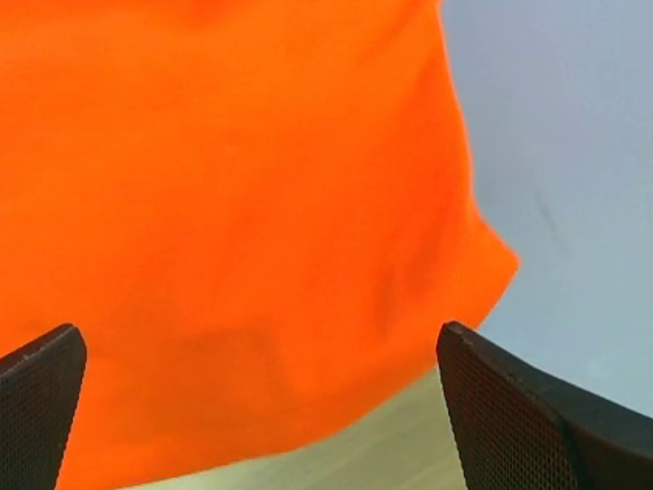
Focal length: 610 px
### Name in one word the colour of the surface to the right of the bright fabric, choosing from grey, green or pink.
Grey

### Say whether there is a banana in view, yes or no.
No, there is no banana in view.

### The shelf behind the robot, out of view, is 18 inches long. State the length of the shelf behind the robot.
18 inches

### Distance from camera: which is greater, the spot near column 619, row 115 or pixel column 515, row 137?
pixel column 515, row 137

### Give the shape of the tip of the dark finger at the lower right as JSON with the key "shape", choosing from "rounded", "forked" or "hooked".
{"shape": "rounded"}

